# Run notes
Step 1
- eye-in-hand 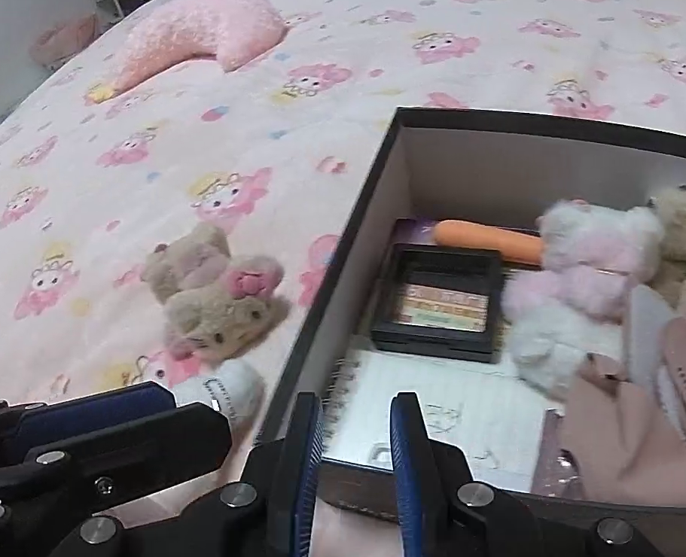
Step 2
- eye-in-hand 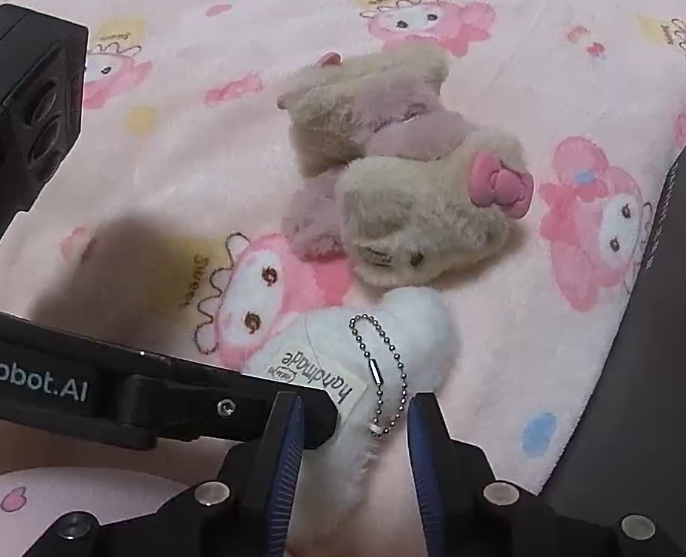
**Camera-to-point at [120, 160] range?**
Approximately 22.1 cm

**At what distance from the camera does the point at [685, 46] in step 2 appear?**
Approximately 23.3 cm

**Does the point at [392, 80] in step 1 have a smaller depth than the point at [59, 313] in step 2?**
Nope

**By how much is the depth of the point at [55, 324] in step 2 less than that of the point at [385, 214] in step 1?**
11.4 cm

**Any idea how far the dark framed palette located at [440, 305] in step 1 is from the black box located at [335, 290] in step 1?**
Approximately 7.7 cm

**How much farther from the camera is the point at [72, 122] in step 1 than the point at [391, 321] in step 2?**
50.9 cm

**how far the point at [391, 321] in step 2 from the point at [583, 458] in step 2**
Approximately 8.8 cm

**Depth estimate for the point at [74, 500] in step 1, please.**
Approximately 8.2 cm

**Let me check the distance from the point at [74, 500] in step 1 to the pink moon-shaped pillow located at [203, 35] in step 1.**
Approximately 75.6 cm

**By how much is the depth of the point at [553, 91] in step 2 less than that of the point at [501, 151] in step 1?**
8.2 cm

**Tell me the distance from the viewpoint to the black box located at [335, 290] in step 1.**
Approximately 23.7 cm

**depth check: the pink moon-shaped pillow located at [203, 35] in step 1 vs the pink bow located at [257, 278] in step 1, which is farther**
The pink moon-shaped pillow

